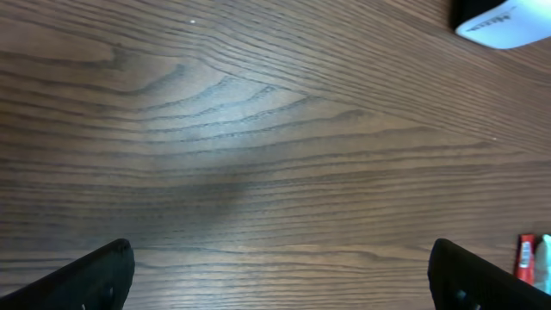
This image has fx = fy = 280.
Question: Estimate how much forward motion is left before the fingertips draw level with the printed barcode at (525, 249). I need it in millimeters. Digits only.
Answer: 203

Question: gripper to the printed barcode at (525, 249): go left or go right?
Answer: right

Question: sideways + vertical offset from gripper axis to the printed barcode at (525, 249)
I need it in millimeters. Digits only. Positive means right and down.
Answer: (327, 198)

